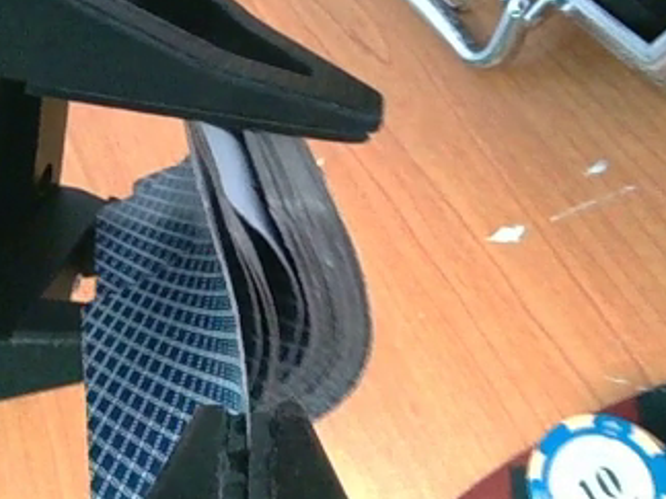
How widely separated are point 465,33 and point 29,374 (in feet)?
0.775

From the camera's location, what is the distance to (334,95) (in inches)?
5.73

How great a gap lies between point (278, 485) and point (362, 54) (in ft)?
1.014

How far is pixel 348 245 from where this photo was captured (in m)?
0.129

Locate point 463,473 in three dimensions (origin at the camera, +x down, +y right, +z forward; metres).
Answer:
(0.075, 0.043, 0.288)

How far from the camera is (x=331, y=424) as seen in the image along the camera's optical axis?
1.043 feet

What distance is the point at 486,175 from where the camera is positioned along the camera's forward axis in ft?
1.031

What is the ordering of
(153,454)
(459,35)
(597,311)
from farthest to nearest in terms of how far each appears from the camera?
1. (459,35)
2. (597,311)
3. (153,454)

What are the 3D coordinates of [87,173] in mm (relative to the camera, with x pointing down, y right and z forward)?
(-42, -138, 439)

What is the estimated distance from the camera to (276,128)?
5.48 inches

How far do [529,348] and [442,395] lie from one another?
0.115 ft

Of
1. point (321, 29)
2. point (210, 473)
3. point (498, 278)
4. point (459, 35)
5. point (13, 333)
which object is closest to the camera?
point (210, 473)

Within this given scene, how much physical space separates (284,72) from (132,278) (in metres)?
0.053

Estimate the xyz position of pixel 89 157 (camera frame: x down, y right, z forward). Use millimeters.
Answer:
(-52, -138, 442)

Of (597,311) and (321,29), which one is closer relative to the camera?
(597,311)

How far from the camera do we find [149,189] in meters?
0.191

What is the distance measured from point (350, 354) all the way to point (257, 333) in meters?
0.016

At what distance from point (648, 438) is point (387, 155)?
0.150 metres

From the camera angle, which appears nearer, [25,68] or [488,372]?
[25,68]

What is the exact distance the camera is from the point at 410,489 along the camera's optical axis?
295 millimetres

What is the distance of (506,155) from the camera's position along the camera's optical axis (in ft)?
1.024

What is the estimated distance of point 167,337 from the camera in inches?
5.56

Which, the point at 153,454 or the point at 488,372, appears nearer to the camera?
the point at 153,454
